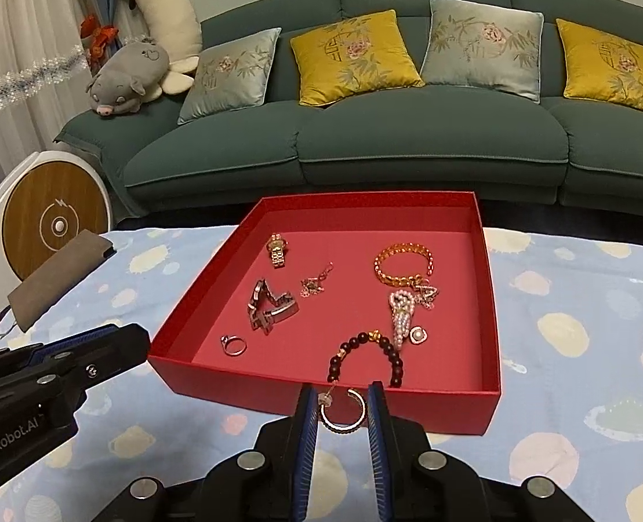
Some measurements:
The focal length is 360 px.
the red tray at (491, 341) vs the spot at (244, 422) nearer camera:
red tray at (491, 341)
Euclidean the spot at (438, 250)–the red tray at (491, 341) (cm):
16
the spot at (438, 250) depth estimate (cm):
35
